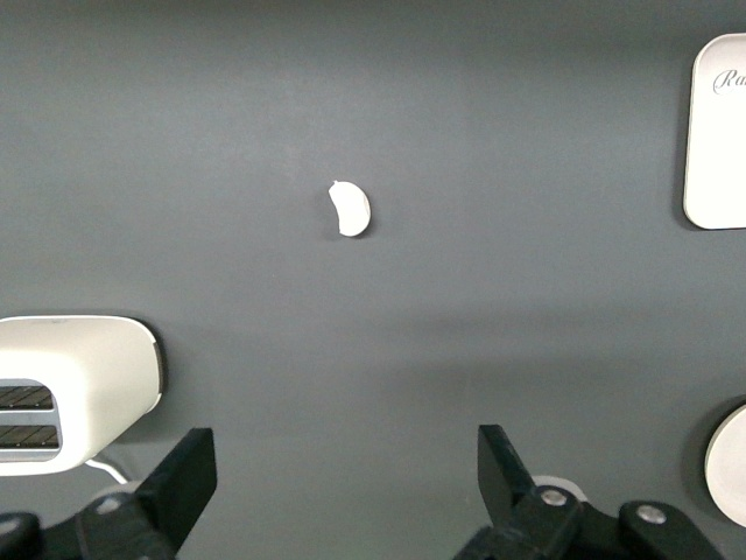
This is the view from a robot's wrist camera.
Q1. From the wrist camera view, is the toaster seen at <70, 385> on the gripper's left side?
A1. Yep

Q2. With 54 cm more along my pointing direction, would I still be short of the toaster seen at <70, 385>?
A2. Nope

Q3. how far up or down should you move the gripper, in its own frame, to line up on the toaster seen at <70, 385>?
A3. Down by 5.9 cm

